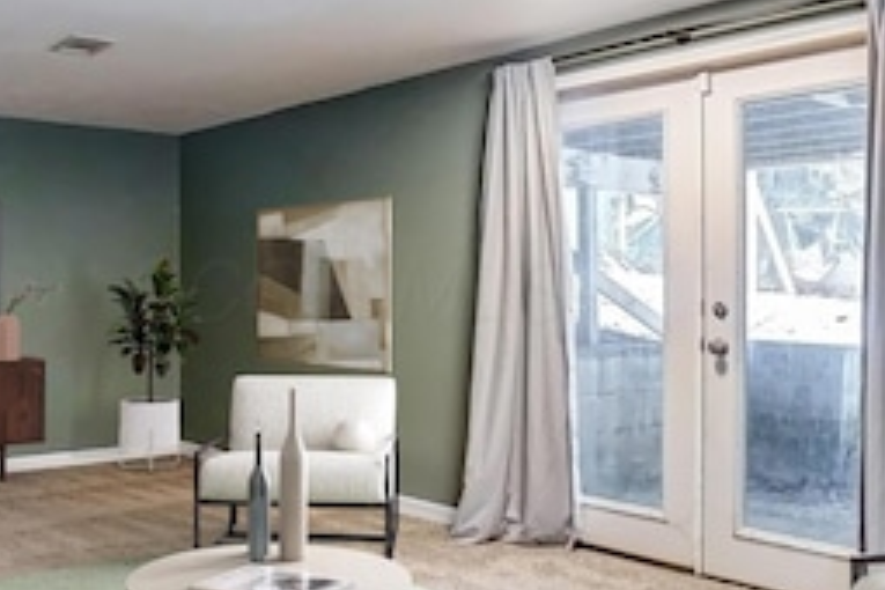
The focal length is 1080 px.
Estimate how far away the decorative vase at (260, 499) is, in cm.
313.1
